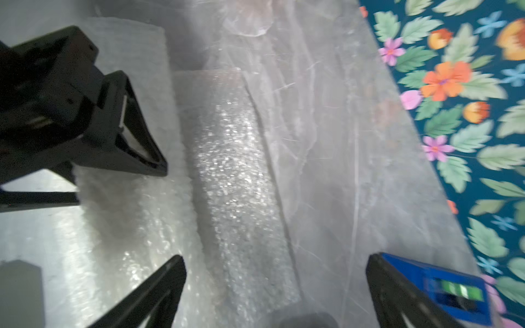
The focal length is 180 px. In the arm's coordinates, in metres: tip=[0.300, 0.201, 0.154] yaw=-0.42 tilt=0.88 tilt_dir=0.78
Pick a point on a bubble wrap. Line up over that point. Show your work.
Bubble wrap: pixel (241, 227)
Where the gripper would land: (223, 244)
Error right in the image: about 0.021 m
Error up in the image: about 0.018 m
Image right, in the arm's axes = (cos(yaw), sin(yaw)) = (cos(-0.42), sin(-0.42)) = (0.913, -0.408)
Image up, in the arm's axes = (-sin(yaw), cos(yaw)) = (0.408, 0.913)
Move = error right * image right + error up * image up = 0.021 * (0.913, -0.408) + 0.018 * (0.408, 0.913) = (0.027, 0.008) m
Goal = tip + move = (0.300, 0.201) + (0.027, 0.008) = (0.327, 0.209) m
Distance to move = sqrt(0.027^2 + 0.008^2) = 0.028 m
Lined up to begin with (within 0.02 m)? 0.028 >= 0.02, so no
